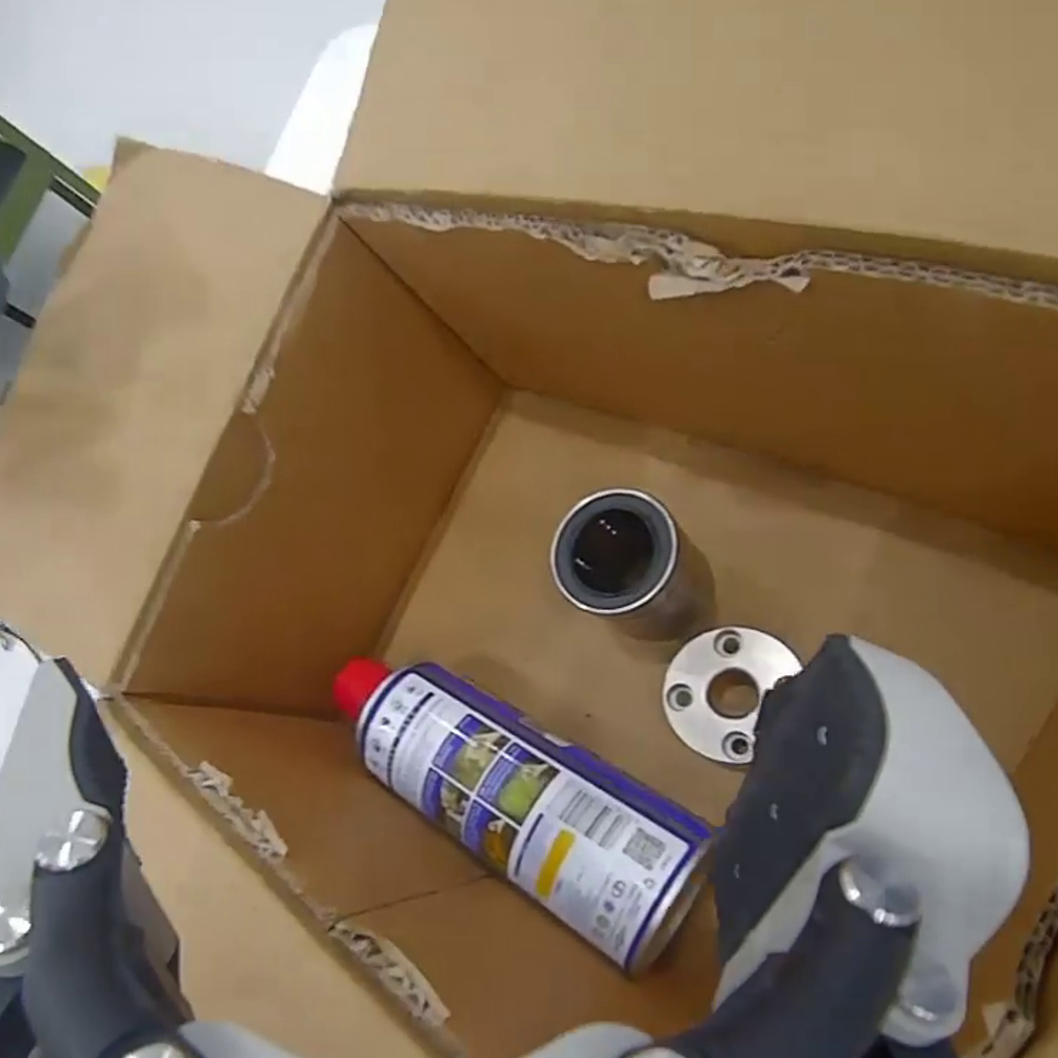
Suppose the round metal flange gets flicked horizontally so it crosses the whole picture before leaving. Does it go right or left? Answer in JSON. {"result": "left"}
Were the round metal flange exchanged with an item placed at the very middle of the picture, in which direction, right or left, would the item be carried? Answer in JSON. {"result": "right"}
